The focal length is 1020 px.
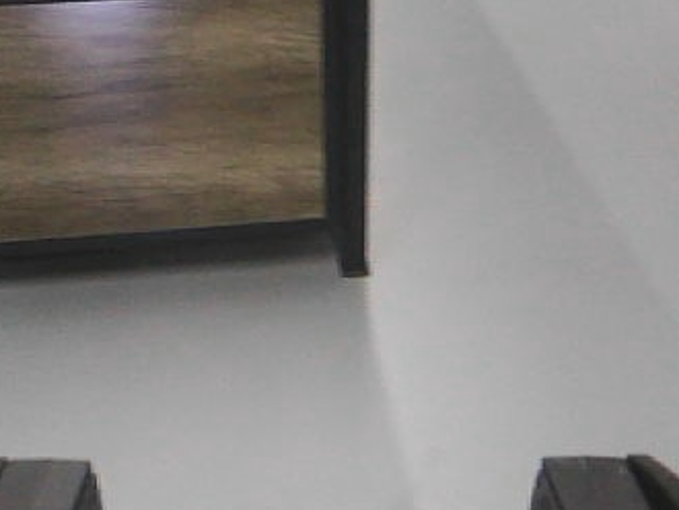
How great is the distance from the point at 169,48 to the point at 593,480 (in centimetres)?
137.0

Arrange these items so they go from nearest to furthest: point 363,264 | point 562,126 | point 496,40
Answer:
point 363,264, point 562,126, point 496,40

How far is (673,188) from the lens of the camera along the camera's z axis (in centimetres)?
197.9

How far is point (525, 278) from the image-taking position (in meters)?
1.745

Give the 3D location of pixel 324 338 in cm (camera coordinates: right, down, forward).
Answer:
(-2.4, 13.3, 161.2)

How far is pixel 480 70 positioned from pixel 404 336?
95.1 centimetres

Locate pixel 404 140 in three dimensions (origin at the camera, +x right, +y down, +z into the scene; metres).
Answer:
(0.134, -0.237, 2.101)

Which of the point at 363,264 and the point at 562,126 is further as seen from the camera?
the point at 562,126

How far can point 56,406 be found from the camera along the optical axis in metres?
1.484

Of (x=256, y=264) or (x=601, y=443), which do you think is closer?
(x=601, y=443)

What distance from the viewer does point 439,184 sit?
6.487 feet

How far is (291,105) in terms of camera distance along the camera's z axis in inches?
59.92

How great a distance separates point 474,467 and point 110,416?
52.7 cm

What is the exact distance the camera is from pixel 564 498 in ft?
0.424

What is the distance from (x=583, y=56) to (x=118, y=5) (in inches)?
53.79

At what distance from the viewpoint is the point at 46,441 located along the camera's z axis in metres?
1.425

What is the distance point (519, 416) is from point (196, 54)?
2.303 ft

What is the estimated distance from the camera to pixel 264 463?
140.4 cm

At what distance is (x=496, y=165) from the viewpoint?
2036 mm

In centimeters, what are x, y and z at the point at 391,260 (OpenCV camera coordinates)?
(9.2, 0.9, 177.9)

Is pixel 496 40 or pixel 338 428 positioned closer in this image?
pixel 338 428

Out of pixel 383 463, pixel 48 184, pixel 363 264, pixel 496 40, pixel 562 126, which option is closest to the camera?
pixel 383 463

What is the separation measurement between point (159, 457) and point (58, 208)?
430 mm
